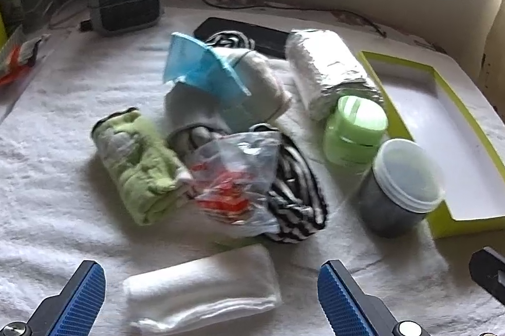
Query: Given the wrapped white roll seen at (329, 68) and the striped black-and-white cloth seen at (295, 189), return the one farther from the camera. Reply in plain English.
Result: Out of the wrapped white roll seen at (329, 68) and the striped black-and-white cloth seen at (295, 189), the one further from the camera is the wrapped white roll.
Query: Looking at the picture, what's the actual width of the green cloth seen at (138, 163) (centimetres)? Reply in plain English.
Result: A grasp on the green cloth seen at (138, 163) requires a jaw opening of about 5.6 centimetres.
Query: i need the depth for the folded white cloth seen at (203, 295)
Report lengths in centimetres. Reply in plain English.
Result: From the viewpoint of this photo, the folded white cloth seen at (203, 295) is 19.5 centimetres away.
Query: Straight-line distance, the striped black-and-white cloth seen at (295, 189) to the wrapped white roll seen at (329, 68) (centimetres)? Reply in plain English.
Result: The estimated distance from the wrapped white roll seen at (329, 68) to the striped black-and-white cloth seen at (295, 189) is 14.9 centimetres.
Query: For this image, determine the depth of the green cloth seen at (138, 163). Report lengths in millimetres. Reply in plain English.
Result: Relative to the camera, the green cloth seen at (138, 163) sits at a depth of 251 millimetres.
